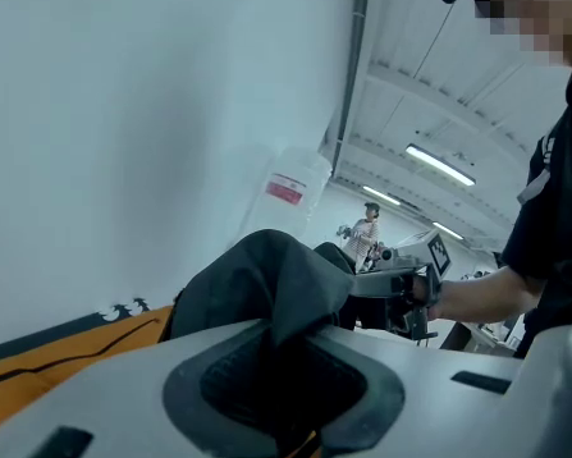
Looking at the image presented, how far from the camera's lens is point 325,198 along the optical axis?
18.966 ft

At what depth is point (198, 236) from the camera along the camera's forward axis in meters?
0.63

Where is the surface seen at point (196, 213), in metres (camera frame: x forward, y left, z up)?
(0.567, 0.279, 0.050)

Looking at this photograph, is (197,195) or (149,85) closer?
(149,85)

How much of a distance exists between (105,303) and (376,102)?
318.0cm

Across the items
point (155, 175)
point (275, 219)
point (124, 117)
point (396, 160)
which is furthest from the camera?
point (396, 160)

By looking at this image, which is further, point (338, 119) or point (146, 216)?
point (338, 119)

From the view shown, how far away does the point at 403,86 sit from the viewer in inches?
62.36

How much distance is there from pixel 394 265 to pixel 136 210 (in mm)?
512

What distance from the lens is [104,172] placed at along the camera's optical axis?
24.8 centimetres

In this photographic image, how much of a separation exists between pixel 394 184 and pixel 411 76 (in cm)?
380.6

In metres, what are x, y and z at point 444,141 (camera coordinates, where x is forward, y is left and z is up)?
(2.228, -2.301, 1.246)

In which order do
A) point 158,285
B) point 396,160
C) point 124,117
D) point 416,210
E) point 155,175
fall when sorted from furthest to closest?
1. point 416,210
2. point 396,160
3. point 158,285
4. point 155,175
5. point 124,117

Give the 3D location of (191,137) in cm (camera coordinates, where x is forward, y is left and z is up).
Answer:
(41.2, 22.8, 22.3)

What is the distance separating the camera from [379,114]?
8.136 ft

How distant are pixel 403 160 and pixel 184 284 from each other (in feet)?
13.32

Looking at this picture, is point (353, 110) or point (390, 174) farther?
point (390, 174)

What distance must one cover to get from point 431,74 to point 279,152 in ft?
6.25

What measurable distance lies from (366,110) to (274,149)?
2458 millimetres

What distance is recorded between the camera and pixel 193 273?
69.3 centimetres

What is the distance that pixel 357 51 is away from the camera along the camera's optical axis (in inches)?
59.10

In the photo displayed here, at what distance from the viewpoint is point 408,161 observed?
330.3cm

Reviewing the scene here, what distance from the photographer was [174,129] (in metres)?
0.35
